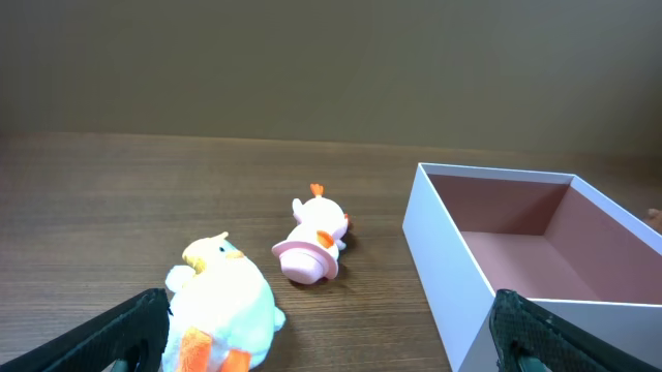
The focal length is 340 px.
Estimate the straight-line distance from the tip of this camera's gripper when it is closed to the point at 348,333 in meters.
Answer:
0.21

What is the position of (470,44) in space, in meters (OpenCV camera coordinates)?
(0.235, -0.243, 0.569)

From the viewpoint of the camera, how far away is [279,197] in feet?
1.49

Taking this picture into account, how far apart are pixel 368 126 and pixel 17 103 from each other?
590 millimetres

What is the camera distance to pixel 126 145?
54.5 centimetres

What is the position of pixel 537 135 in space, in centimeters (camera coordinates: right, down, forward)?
(41.6, -10.4, 67.7)

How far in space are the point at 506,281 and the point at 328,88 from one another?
1.326ft

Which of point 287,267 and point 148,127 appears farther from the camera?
point 148,127

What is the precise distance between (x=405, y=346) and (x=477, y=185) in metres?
0.20

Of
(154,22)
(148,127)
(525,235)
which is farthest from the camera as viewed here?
(148,127)

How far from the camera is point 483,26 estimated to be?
55.5 cm

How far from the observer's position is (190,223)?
0.39 meters

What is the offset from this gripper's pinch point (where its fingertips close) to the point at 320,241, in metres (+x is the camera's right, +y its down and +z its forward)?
(-0.010, 0.016, 0.215)

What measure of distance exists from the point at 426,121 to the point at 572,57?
27.9 centimetres

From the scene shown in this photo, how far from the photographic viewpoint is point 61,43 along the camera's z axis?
1.658 ft

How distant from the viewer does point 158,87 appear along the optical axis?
21.74 inches

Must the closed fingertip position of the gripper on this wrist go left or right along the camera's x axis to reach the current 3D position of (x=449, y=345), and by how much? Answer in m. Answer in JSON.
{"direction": "right", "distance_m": 0.096}

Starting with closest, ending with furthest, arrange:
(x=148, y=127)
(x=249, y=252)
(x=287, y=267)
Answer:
1. (x=287, y=267)
2. (x=249, y=252)
3. (x=148, y=127)

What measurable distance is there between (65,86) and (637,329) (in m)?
0.75

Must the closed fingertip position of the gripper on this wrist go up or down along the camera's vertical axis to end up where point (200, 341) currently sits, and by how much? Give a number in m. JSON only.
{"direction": "down", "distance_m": 0.058}

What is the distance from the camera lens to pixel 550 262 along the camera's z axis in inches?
15.22

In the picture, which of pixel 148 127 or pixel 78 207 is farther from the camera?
pixel 148 127

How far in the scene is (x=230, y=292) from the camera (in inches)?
8.75

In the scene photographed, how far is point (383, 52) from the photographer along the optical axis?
1.839 ft

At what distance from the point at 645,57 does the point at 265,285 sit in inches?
31.05

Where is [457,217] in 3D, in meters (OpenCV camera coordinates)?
(0.153, 0.037, 0.409)

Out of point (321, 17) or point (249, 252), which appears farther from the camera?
point (321, 17)
